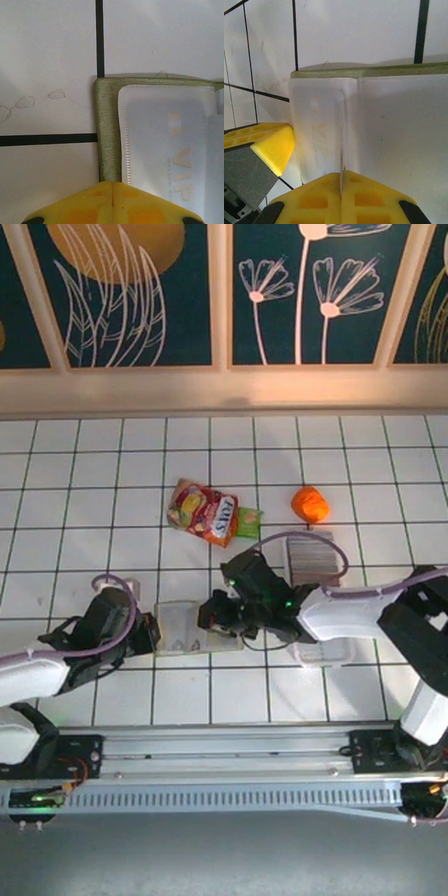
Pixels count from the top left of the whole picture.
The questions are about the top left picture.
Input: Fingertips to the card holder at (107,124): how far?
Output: 3 cm.
